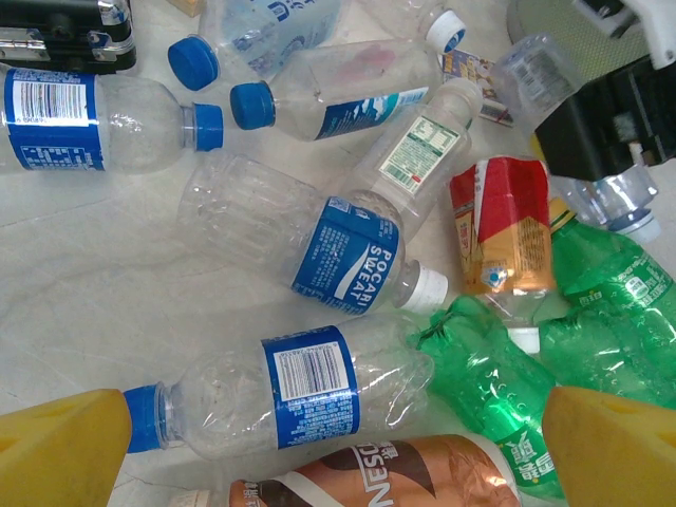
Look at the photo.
Prompt: If a crop mistakenly cut the part of the black case @ (82, 36) out of the photo, which half was kept, left or right?
Response: right

Prompt: Which way should the camera pan to push the black case @ (82, 36) further from the centre of the view, left or right?
Response: right

